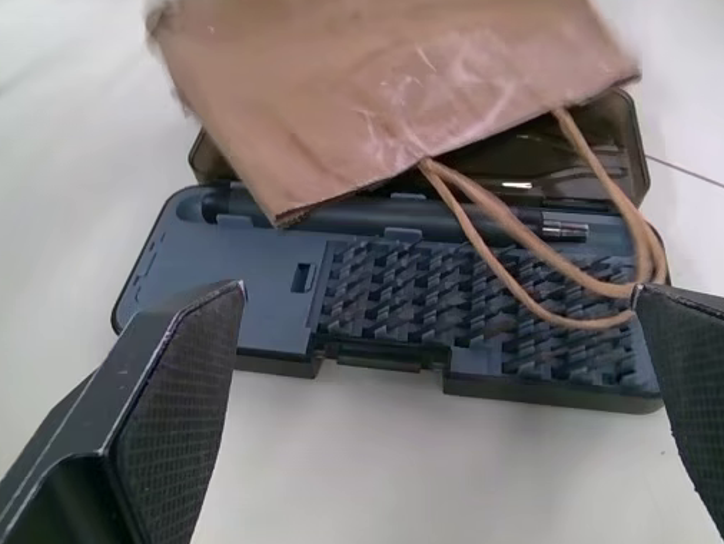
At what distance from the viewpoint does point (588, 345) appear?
0.644ft

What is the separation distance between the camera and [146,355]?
0.069 meters

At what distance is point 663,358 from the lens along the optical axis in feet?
0.309

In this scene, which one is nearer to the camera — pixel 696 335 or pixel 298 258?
pixel 696 335

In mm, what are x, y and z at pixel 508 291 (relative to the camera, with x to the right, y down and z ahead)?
(54, 7, 210)

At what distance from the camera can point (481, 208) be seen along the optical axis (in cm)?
22.7

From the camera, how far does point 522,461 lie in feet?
0.617

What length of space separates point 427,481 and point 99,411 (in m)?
0.145

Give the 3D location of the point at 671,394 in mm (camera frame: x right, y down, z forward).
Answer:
(50, 20, 91)

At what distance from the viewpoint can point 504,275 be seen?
20.9cm

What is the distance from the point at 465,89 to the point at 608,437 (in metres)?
0.153

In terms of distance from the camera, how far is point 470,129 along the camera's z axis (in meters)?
0.242

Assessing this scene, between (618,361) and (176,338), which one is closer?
(176,338)

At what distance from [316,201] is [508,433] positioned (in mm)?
110

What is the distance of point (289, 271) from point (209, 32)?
0.118 meters

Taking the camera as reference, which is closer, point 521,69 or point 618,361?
point 618,361

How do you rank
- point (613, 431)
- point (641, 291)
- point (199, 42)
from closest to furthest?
point (641, 291) < point (613, 431) < point (199, 42)

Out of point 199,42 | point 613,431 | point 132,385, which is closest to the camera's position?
point 132,385

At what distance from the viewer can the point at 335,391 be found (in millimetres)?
209

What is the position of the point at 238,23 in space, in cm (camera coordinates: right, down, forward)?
(-5.7, -11.4, 25.8)

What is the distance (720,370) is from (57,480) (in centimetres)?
8.2

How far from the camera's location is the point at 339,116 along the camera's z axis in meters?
0.239

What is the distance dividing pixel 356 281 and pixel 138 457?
0.160 meters
